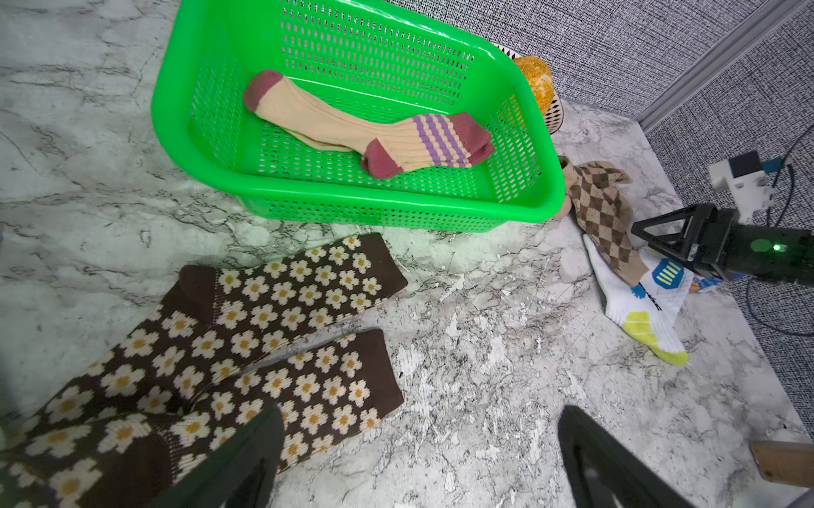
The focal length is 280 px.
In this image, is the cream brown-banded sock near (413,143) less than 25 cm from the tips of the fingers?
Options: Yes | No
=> No
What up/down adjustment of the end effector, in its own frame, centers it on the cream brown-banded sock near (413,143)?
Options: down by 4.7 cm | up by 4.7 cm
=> up by 4.7 cm
